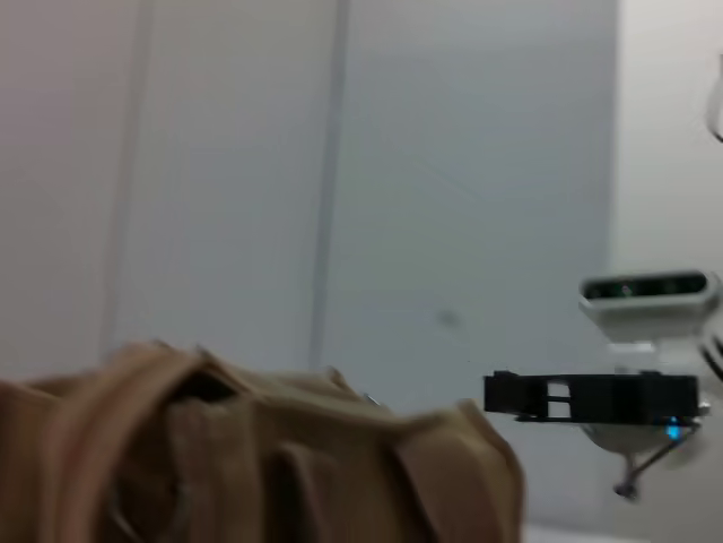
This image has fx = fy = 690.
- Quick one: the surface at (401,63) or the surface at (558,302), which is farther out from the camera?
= surface at (401,63)
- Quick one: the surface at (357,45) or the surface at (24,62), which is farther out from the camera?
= surface at (357,45)
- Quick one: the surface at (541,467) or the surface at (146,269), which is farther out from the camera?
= surface at (541,467)
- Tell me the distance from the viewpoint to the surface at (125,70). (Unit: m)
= 0.643
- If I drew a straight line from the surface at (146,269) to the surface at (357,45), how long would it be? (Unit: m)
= 0.508
